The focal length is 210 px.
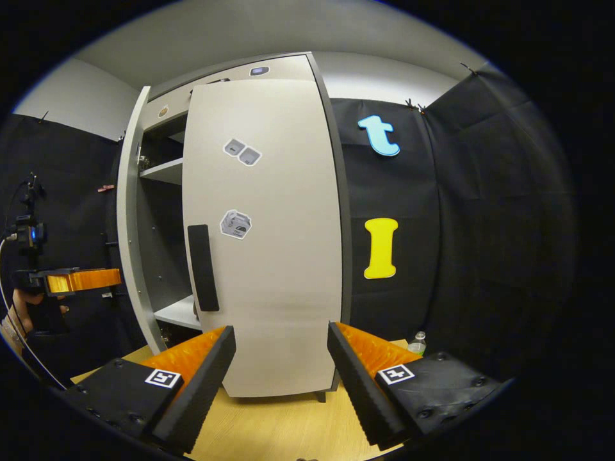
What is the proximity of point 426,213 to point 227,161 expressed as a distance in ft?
3.080

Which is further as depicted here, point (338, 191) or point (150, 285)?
point (150, 285)

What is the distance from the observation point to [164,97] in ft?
1.200

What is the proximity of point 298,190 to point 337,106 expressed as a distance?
0.943 meters

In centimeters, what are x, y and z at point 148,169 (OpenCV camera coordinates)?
(-41.7, -19.3, 40.2)

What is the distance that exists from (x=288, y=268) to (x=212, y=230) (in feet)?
0.493

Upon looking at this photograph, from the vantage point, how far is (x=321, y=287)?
33.5 cm

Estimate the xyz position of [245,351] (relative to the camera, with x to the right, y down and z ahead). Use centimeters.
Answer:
(-11.6, 28.1, 33.4)

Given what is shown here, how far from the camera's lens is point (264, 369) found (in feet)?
1.112

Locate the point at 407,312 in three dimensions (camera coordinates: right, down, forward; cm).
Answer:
(55.9, 48.3, 92.2)

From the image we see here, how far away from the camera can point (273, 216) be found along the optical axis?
1.074 ft

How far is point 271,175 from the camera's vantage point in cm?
32.6

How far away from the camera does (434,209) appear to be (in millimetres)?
889

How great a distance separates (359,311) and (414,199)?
690 millimetres

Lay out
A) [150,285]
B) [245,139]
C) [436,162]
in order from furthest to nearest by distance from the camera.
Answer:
[436,162] > [150,285] > [245,139]

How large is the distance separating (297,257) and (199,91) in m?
0.485

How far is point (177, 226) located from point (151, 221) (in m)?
0.125

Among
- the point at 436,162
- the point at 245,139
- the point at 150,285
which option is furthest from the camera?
the point at 436,162

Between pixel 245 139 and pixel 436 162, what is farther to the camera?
pixel 436 162

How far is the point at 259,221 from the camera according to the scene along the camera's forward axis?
326mm

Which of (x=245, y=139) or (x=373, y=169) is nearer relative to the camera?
(x=245, y=139)

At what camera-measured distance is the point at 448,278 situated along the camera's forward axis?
0.818m

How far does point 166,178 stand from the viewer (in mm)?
484
